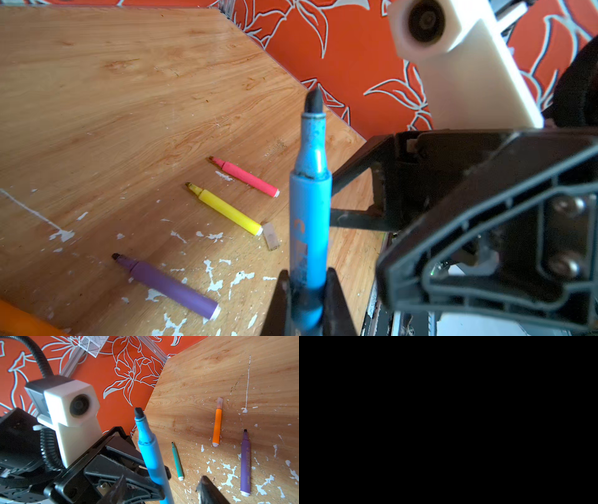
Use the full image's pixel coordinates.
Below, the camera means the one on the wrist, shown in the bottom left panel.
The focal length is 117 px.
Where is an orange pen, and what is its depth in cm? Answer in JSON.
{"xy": [217, 426], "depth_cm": 31.1}
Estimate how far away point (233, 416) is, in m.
0.304
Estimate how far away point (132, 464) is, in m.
0.131
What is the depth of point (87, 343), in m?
0.562
